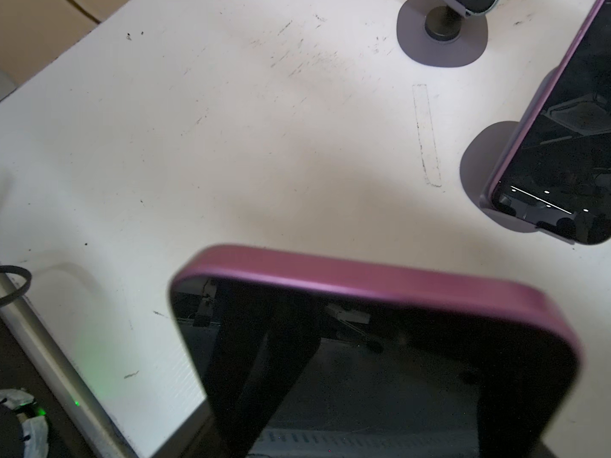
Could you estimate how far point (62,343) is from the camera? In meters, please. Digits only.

0.235

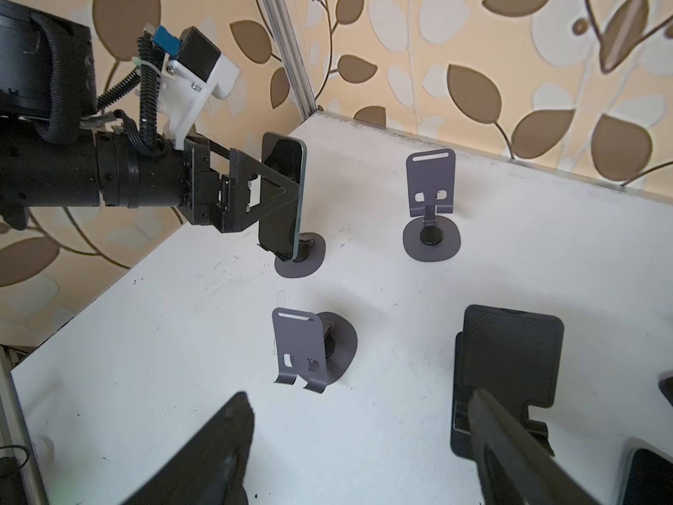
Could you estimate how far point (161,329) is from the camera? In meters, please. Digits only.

0.450

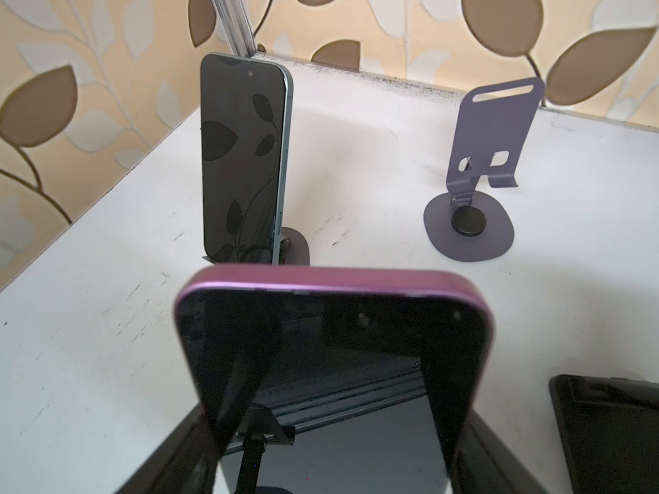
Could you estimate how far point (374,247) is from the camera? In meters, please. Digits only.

0.304

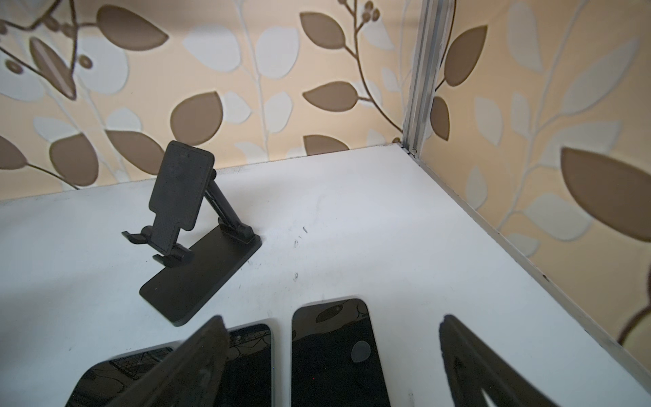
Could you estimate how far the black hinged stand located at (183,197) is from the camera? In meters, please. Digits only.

0.206

